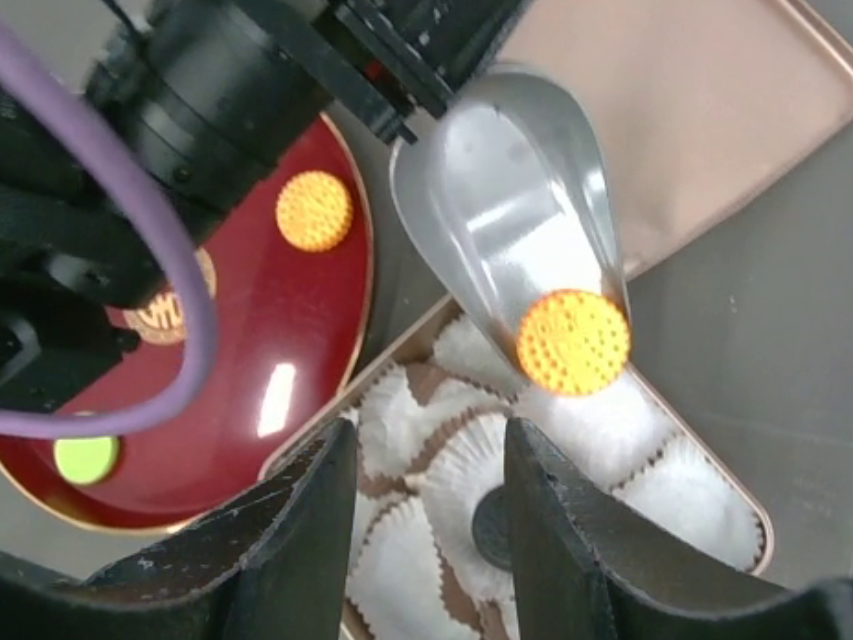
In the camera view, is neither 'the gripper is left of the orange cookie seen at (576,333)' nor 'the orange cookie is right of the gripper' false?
yes
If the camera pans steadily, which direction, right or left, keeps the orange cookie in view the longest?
right
